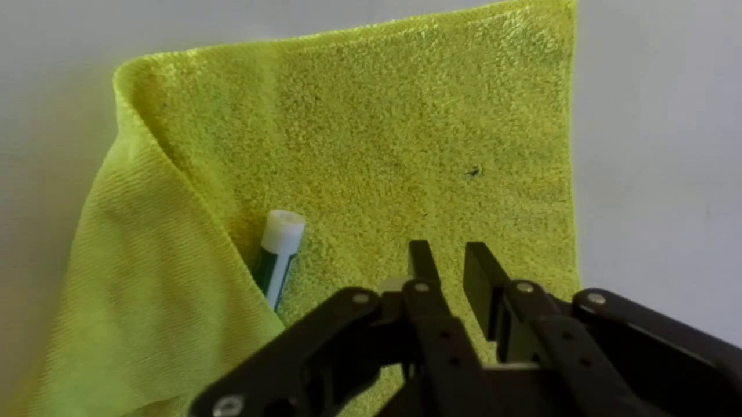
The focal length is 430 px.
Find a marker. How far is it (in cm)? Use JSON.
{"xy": [284, 223], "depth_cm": 20.6}
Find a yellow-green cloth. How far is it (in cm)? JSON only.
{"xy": [385, 128], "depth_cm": 21.3}
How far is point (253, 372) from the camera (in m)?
0.091
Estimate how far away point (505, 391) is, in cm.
8.7
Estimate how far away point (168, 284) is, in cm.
20.5
